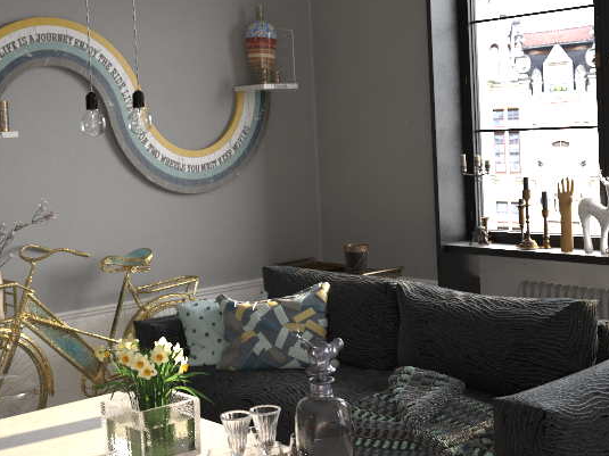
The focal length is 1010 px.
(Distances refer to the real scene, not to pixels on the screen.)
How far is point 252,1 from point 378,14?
2.41 feet

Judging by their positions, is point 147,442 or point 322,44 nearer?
point 147,442

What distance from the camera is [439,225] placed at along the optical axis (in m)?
5.44

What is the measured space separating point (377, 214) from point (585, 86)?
3596 cm

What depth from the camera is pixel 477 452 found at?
3.30 m

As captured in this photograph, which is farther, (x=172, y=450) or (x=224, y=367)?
(x=224, y=367)

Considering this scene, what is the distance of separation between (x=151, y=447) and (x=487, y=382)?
4.94 ft

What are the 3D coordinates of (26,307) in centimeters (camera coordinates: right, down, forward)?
(-130, 37, 469)

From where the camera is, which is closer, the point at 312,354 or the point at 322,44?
the point at 312,354

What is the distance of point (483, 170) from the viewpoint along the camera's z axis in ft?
17.8

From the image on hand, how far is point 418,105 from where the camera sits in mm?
5511

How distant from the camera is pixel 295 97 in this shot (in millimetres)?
6019

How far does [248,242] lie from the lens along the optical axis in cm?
583

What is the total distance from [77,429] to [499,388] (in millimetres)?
1574

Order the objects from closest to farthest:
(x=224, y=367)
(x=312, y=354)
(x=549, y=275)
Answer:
(x=312, y=354) → (x=224, y=367) → (x=549, y=275)

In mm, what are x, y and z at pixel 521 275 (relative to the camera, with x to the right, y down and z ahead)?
(1158, 252, 5475)

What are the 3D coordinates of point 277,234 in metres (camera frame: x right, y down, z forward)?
(-0.16, 0.04, 5.97)

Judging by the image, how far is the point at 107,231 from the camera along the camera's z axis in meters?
5.19

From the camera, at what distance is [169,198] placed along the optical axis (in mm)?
5440

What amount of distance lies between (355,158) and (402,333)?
6.16 feet

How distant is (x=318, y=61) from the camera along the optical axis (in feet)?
19.9

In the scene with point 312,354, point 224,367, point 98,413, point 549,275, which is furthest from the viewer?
point 549,275

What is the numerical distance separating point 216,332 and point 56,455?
1.61 m
